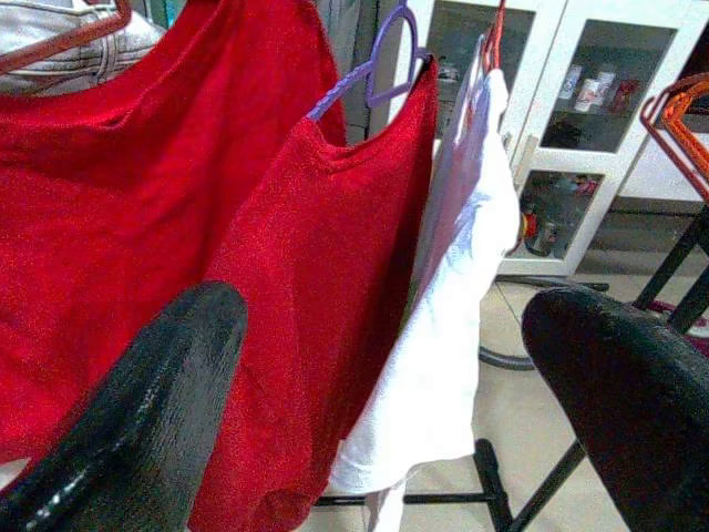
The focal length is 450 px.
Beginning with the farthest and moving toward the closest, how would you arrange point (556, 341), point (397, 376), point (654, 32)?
1. point (654, 32)
2. point (397, 376)
3. point (556, 341)

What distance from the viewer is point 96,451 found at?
56 millimetres

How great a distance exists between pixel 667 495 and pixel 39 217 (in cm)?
31.8

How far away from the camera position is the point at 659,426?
0.065m

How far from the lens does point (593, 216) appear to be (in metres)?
1.186

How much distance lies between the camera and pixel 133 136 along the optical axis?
27.3 centimetres

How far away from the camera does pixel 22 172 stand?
10.14 inches

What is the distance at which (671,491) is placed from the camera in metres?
0.063

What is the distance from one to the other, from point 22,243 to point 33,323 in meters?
0.053

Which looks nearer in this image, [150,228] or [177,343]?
[177,343]

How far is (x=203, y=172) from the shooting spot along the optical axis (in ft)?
1.012

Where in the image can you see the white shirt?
[455, 356]

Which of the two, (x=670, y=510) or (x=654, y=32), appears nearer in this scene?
(x=670, y=510)

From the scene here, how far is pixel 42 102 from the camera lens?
0.836ft

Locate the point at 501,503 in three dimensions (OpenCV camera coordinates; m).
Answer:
(0.270, 0.446, 0.809)

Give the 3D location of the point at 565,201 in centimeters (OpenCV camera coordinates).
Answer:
(57.0, -15.1, 119.8)

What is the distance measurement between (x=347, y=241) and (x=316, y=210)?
0.033m

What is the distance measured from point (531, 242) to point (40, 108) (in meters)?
1.223
